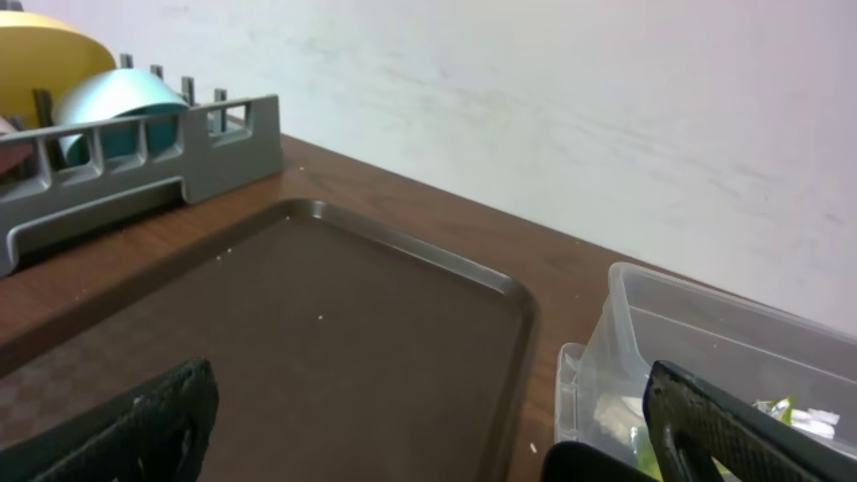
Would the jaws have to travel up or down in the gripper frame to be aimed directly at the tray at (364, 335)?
down
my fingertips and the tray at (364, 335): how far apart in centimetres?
26.0
